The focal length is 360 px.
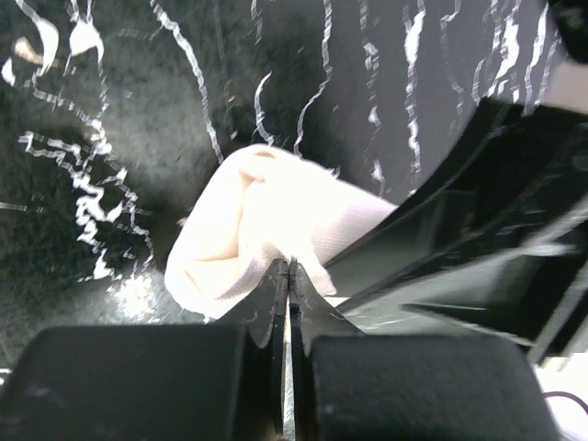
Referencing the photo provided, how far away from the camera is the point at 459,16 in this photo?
0.232 m

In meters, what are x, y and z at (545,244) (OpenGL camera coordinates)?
(0.080, -0.007, -0.114)

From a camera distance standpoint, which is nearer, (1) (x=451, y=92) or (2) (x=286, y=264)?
(2) (x=286, y=264)

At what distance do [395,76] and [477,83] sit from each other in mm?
97

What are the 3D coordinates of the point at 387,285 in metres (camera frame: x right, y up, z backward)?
(0.035, -0.023, -0.136)

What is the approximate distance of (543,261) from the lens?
127mm

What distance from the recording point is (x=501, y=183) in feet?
0.459

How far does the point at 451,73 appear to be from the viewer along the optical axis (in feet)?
0.797

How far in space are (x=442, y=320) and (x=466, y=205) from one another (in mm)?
49

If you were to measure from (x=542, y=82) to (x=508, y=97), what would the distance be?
67mm

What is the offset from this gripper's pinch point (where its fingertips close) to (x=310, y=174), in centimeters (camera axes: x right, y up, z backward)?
(0.9, 4.2, -1.8)

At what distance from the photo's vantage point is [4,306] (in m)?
0.122

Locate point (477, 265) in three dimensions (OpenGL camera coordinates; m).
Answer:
(0.063, -0.014, -0.123)

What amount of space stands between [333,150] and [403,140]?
0.062 meters

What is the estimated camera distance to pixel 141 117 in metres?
0.132

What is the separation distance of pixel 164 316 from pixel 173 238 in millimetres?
37

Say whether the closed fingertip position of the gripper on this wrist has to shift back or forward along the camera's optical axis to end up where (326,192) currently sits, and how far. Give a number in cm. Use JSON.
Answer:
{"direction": "forward", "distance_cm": 2.4}

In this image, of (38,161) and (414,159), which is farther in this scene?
(414,159)

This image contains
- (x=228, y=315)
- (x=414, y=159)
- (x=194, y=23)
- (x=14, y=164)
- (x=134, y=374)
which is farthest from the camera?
(x=414, y=159)

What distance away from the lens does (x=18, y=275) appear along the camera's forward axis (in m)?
0.122

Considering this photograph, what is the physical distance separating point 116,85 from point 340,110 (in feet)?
0.361

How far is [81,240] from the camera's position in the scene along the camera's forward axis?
13.1 cm

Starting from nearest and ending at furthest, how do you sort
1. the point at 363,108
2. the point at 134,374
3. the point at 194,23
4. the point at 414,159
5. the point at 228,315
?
the point at 134,374 < the point at 228,315 < the point at 194,23 < the point at 363,108 < the point at 414,159

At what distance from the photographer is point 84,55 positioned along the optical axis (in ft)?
0.383

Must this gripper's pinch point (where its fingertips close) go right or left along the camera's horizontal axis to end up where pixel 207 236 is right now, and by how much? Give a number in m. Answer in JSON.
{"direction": "left", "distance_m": 0.036}

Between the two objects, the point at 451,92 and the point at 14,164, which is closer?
the point at 14,164

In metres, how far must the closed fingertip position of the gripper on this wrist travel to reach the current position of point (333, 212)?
0.042
